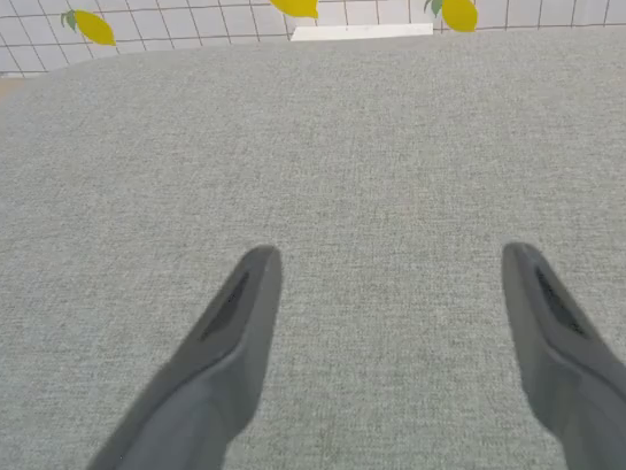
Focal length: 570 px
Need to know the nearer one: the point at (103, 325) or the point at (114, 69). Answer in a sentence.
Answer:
In the depth comparison of the point at (103, 325) and the point at (114, 69), the closer one is the point at (103, 325).
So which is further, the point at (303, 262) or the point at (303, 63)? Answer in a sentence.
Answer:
Between the point at (303, 262) and the point at (303, 63), the more distant from the lens is the point at (303, 63).
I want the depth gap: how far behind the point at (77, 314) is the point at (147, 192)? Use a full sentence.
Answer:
The distance from the camera to the point at (147, 192) minus the distance to the point at (77, 314) comes out to 47 mm.
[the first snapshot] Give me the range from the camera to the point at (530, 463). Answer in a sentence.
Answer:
Along the camera's viewing axis, the point at (530, 463) is 154 mm out.
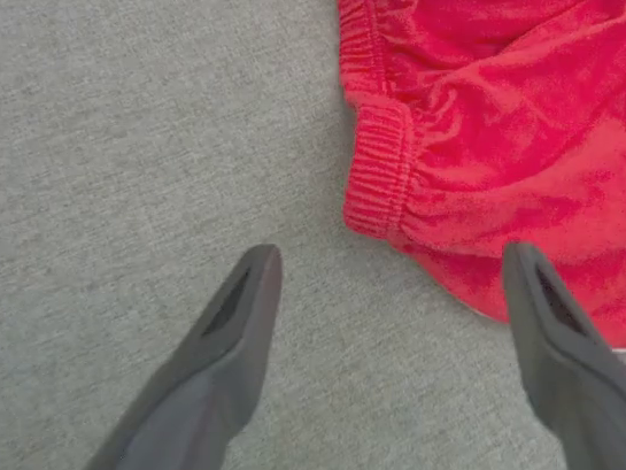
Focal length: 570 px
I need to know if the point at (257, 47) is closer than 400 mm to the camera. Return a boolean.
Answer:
true
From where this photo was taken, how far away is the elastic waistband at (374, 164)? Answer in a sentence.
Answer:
The camera sees the elastic waistband at (374, 164) at a depth of 156 mm.
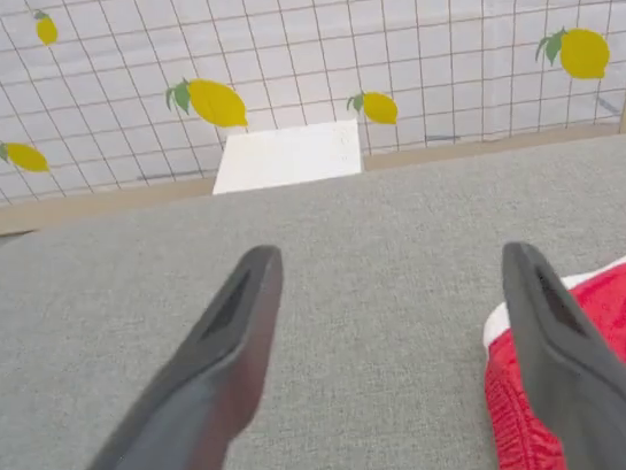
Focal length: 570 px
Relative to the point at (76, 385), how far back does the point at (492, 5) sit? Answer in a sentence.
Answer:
Relative to the camera, the point at (492, 5) is deeper than the point at (76, 385) by 474 mm.
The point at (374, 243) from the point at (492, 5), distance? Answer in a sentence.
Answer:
The vector from the point at (374, 243) to the point at (492, 5) has a length of 597 mm.
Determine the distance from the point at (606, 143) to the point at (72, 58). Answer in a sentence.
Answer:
The segment joining the point at (606, 143) and the point at (72, 58) has a length of 752 mm.
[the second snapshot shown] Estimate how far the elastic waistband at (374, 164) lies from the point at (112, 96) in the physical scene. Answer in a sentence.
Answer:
The segment joining the point at (112, 96) and the elastic waistband at (374, 164) has a length of 98 mm.
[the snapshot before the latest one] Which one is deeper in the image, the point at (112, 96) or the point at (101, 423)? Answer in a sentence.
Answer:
Comparing the point at (101, 423) with the point at (112, 96), the object at greater depth is the point at (112, 96).
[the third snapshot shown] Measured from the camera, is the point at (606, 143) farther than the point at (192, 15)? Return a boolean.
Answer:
false
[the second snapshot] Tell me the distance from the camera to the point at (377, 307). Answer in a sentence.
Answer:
The camera sees the point at (377, 307) at a depth of 182 mm.
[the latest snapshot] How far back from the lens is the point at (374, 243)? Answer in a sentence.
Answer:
The picture puts the point at (374, 243) at a depth of 353 mm.
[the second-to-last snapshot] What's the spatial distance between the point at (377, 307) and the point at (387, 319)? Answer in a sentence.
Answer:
The direct distance between the point at (377, 307) and the point at (387, 319) works out to 5 mm.
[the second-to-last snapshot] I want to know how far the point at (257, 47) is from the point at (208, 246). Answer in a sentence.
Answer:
The estimated distance from the point at (208, 246) to the point at (257, 47) is 77 mm.
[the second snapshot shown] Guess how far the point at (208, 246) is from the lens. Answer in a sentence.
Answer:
The camera sees the point at (208, 246) at a depth of 183 mm.
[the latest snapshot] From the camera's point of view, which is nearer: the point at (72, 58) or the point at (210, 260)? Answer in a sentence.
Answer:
The nearer to the camera, of the point at (72, 58) and the point at (210, 260), is the point at (210, 260).
